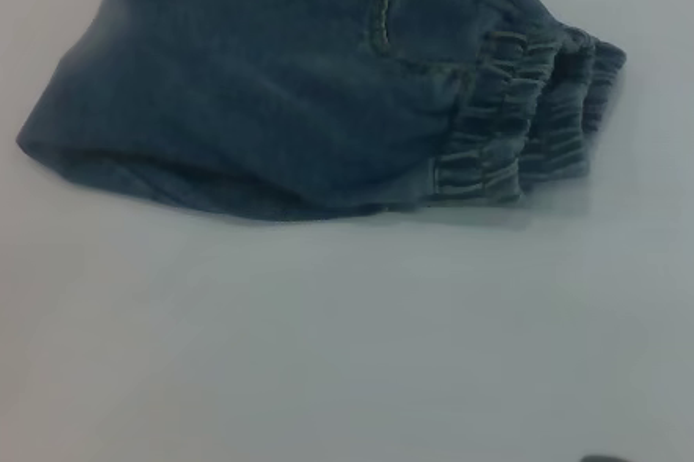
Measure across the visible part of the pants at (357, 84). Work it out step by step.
Real size ≈ 31.2 cm
Endpoints: (99, 10), (589, 152)
Apparent size = √((589 − 99)² + (152 − 10)²) = 510 px
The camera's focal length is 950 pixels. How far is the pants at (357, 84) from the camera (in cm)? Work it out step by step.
Depth = focal length × real size / apparent size = 950 × 31.2 / 510 = 58.1 cm
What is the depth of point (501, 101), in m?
0.537
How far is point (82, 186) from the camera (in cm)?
52.3
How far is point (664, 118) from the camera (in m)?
0.542
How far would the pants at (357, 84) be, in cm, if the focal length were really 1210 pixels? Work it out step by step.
Depth = focal length × real size / apparent size = 1210 × 31.2 / 510 = 74.0 cm
